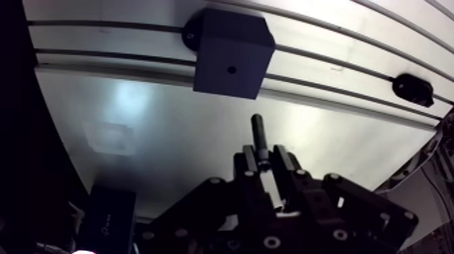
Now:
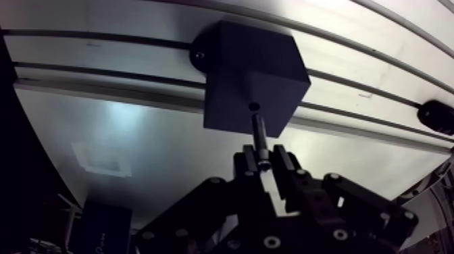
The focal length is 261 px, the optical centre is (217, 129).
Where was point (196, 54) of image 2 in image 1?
[187, 35]
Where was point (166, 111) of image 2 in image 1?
[165, 87]
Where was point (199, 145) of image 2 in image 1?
[194, 119]
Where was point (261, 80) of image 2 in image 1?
[234, 47]
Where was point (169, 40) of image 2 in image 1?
[165, 26]
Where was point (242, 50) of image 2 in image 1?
[221, 27]
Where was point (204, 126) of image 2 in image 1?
[194, 90]
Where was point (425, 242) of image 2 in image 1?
[429, 238]
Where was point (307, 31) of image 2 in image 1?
[277, 13]
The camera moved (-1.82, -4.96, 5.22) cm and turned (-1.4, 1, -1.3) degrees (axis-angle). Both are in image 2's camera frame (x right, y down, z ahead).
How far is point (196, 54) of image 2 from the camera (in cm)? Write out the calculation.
In image 1: (187, 35)
Lens distortion: too large to triangulate
Estimated depth ≈ 24.2 cm
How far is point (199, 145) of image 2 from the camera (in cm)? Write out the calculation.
In image 1: (194, 119)
Lens distortion: small
Without the rotation = (194, 119) rotated by (1.4, -1, 1.3) degrees = (190, 112)
Shift in y = 112 - 145 = -33 px
Pixels from centre = 112 - 129 = -17 px
Depth = (focal length · move down - pixels from centre · move ahead) / shift = (261 · (-4.96) - (-17) · 5.22) / (-33) = (-1294.56 - (-88.74)) / (-33) = -1205.82 / (-33) = 36.5 cm
